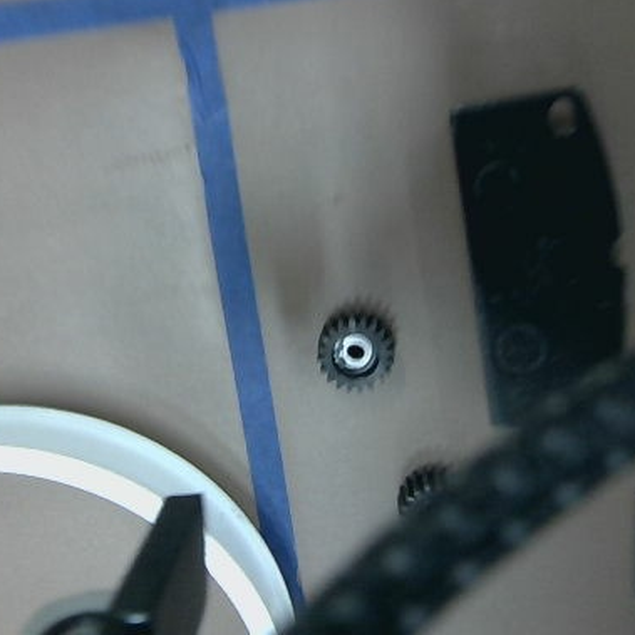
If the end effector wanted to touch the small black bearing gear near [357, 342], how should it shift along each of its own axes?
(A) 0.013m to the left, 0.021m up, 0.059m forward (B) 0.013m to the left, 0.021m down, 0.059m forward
A
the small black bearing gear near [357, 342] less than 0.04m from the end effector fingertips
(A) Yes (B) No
B
